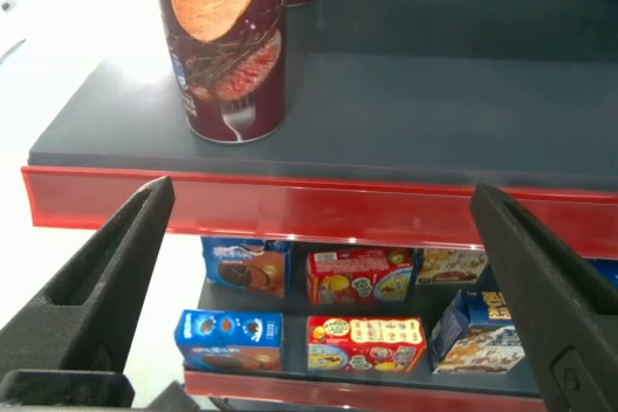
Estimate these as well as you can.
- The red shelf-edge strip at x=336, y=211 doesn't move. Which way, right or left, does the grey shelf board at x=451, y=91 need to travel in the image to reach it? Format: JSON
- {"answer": "left"}
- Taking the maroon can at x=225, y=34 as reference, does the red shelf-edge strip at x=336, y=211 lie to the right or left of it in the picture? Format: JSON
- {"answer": "right"}
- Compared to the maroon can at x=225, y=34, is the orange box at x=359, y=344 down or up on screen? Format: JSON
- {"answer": "down"}
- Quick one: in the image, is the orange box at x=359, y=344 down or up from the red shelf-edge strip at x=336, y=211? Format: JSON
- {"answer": "down"}
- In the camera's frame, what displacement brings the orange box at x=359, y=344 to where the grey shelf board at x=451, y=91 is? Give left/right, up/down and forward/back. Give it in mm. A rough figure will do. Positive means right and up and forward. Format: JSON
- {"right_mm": 28, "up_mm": 248, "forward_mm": -205}
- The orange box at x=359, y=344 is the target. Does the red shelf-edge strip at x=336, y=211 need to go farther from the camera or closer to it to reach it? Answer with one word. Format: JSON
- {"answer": "farther"}
